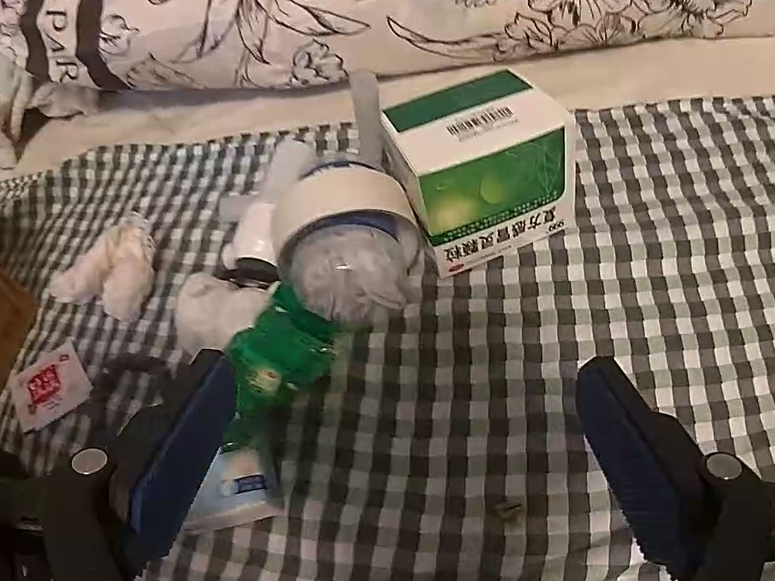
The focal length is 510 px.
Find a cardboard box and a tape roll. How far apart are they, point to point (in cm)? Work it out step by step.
Cardboard box: at (480, 152), depth ~ 24.6 cm
Tape roll: at (327, 193), depth ~ 25.2 cm
Offset in the image plane ~ 7.7 cm
Depth offset = 25.2 - 24.6 = 0.6 cm
Total distance = sqrt(offset in the image plane**2 + depth offset**2) = sqrt(7.7**2 + 0.6**2) = 7.7 cm
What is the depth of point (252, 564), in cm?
19.3
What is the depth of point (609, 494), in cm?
19.0
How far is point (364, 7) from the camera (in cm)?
39.4
